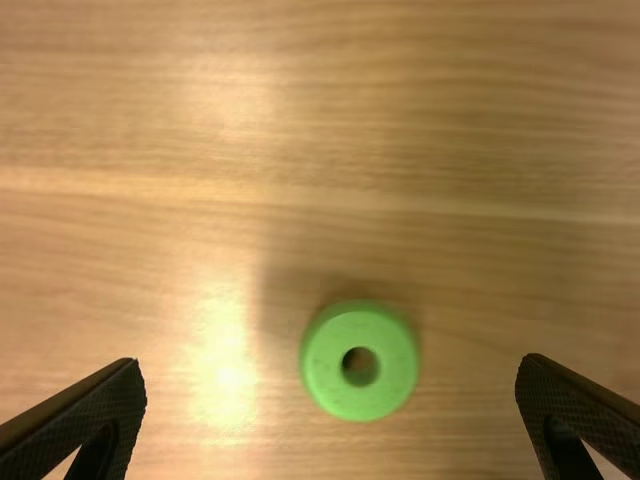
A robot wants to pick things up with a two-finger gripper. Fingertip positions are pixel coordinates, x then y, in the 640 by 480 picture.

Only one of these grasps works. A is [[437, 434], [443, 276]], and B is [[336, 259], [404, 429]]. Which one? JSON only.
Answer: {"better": "B", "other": "misses"}

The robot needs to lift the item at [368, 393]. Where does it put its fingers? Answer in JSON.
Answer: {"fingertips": [[279, 374], [433, 331]]}

